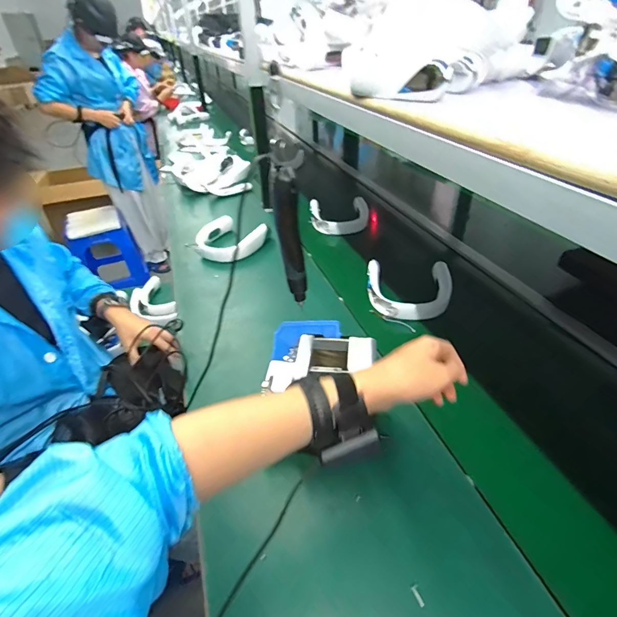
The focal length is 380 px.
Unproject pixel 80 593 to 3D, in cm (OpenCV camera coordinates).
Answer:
(-14.4, 17.9, 23.8)

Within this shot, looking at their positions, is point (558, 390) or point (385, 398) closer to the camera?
point (385, 398)

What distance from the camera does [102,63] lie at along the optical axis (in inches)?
83.56

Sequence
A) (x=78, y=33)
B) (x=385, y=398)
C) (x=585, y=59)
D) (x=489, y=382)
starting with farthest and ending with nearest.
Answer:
(x=78, y=33), (x=489, y=382), (x=585, y=59), (x=385, y=398)

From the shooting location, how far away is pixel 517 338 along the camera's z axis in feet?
2.720

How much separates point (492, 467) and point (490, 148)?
2.188 feet

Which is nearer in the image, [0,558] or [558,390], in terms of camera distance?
[0,558]

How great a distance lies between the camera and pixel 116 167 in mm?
2211

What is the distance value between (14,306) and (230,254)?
57.3cm

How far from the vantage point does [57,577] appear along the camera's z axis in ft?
0.773

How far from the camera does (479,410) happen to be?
85.0 centimetres

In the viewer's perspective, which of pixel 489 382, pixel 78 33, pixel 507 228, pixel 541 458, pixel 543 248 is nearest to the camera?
pixel 541 458

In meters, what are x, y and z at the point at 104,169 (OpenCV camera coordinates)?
(-1.202, -0.820, 2.224)

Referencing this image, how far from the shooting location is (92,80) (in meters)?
2.023

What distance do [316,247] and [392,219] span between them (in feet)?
4.166

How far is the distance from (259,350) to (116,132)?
1.986 m

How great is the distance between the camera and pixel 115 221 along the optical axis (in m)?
2.200

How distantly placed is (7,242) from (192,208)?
1.039m

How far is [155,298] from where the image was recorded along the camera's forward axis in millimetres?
1501

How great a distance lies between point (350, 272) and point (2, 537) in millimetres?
1180

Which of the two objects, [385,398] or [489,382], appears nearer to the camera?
[385,398]

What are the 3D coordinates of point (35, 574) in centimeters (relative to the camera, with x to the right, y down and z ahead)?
(-16.7, 16.3, 23.2)

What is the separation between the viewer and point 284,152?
1.901 m
